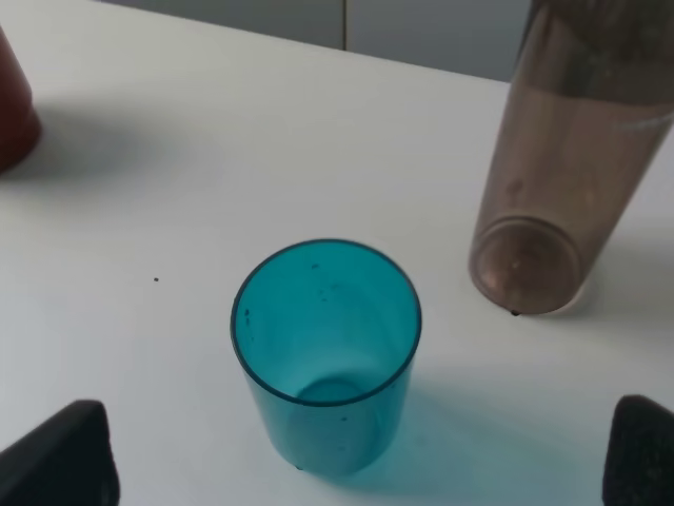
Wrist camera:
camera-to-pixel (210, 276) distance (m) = 0.371
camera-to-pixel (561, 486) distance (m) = 0.304
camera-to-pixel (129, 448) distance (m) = 0.310
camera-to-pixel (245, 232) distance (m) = 0.394
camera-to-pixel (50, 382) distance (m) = 0.331
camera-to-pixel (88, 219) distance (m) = 0.395
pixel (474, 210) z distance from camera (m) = 0.408
